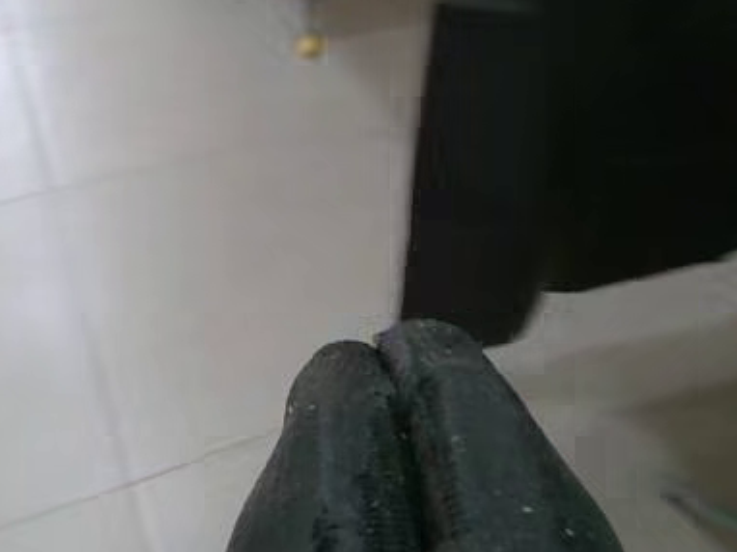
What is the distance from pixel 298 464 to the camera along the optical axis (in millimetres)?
71

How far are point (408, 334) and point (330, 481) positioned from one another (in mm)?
28

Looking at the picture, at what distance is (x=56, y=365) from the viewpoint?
1.007 meters

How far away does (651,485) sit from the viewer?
914mm

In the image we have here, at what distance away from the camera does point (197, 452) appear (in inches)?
36.85

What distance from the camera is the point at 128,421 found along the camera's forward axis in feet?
3.148

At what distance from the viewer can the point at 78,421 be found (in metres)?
0.958

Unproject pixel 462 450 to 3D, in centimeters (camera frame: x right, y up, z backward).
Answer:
(0.8, -1.5, -7.0)

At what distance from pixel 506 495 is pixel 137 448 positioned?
939mm

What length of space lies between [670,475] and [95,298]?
77.3 cm

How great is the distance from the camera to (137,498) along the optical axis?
899 mm

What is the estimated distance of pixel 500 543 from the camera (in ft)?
0.203

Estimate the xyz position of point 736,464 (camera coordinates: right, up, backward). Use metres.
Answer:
(0.429, -0.220, -0.933)

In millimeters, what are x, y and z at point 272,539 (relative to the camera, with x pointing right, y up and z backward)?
(-8, -22, -65)

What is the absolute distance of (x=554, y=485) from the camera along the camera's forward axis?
0.227ft
